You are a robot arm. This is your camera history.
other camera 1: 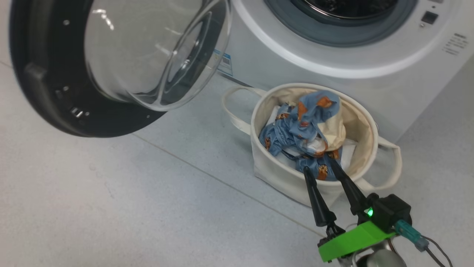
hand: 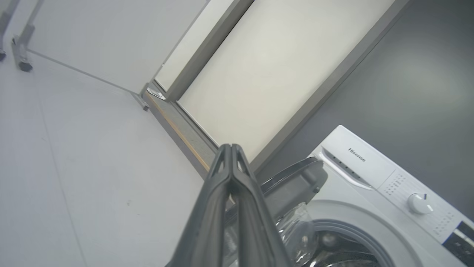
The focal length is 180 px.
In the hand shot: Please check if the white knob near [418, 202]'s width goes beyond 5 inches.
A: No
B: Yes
A
